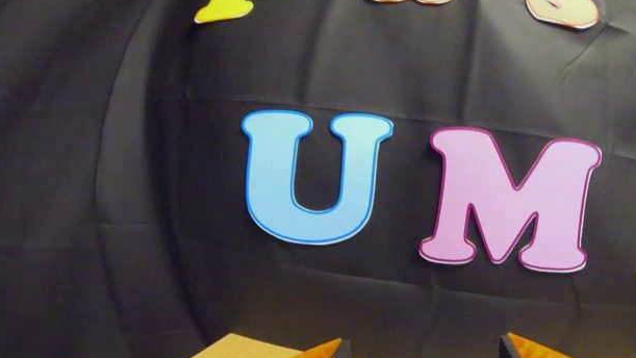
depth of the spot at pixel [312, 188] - 73.3 centimeters
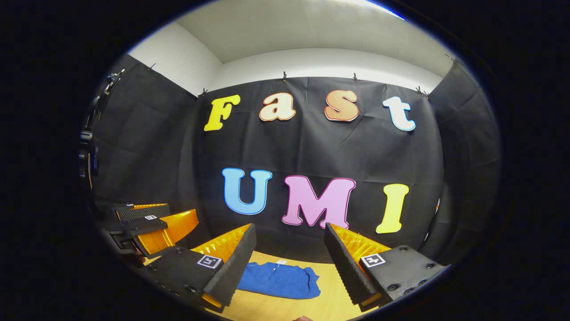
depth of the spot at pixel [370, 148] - 64.9 centimeters
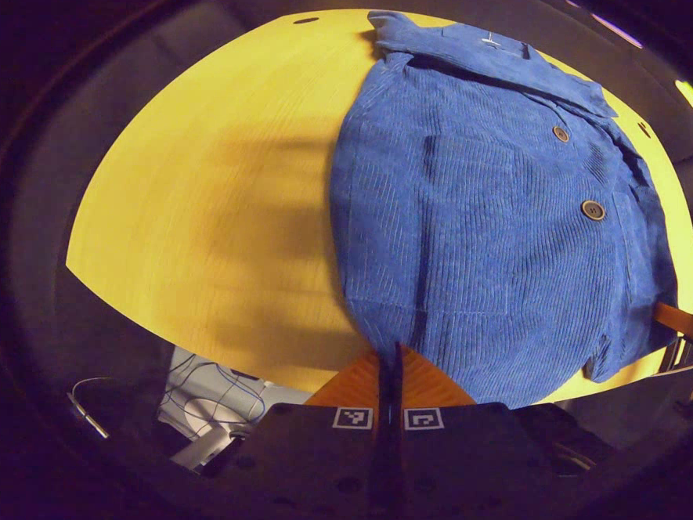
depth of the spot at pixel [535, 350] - 12.2 centimeters
